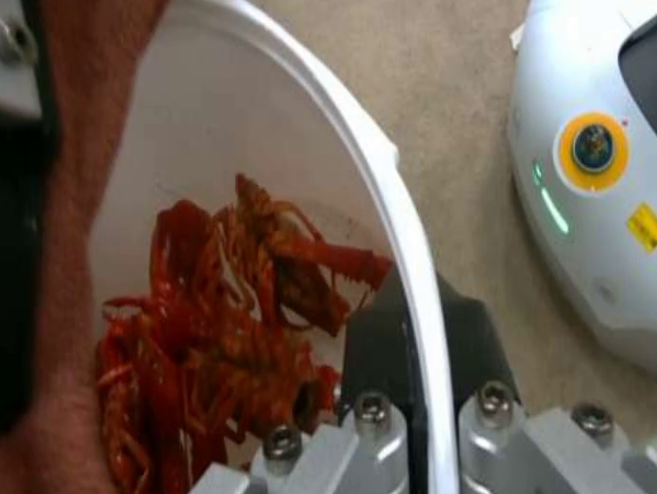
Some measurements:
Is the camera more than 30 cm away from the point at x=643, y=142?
Yep
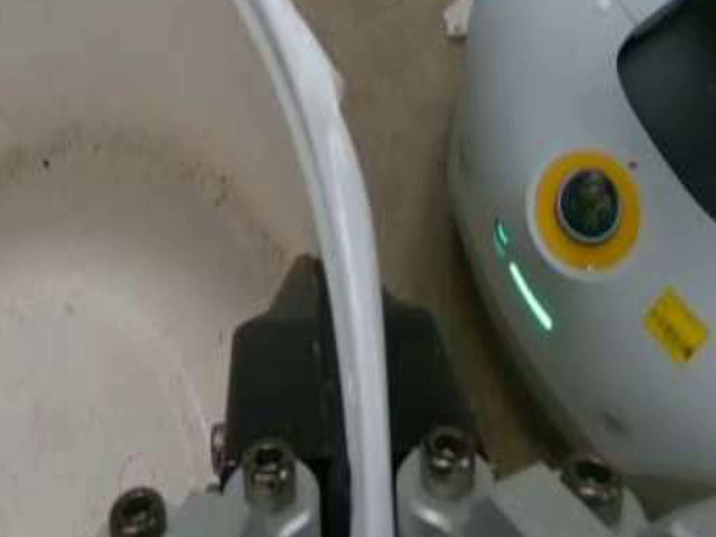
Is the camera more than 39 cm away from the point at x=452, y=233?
Yep
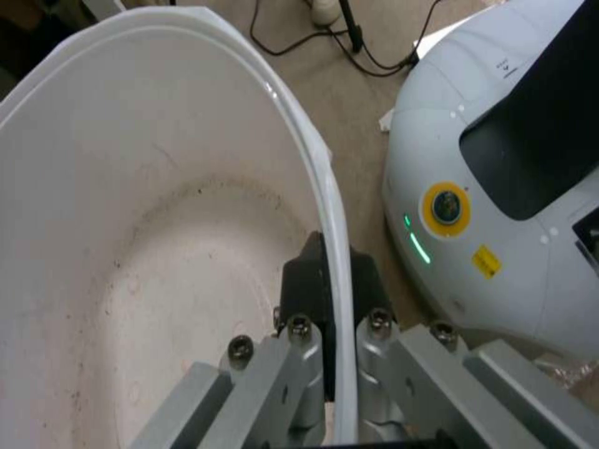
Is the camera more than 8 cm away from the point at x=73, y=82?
Yep
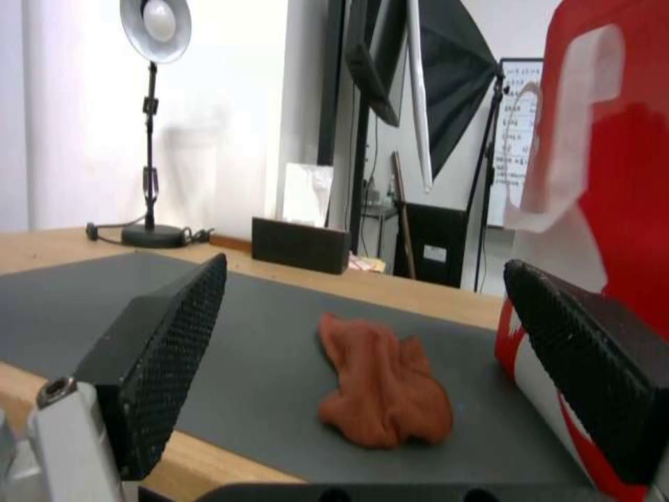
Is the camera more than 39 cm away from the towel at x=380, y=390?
Nope
